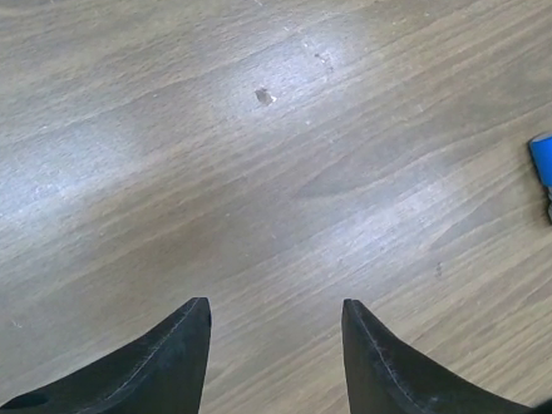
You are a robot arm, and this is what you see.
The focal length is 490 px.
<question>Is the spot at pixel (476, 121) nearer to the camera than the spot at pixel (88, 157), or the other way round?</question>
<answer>the spot at pixel (88, 157)</answer>
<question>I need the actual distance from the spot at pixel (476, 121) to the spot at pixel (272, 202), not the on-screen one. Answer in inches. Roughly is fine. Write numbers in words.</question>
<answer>six inches</answer>
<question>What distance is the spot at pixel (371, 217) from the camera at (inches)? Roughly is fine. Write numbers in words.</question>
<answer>twelve inches</answer>
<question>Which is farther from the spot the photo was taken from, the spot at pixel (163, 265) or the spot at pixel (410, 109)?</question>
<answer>the spot at pixel (410, 109)</answer>
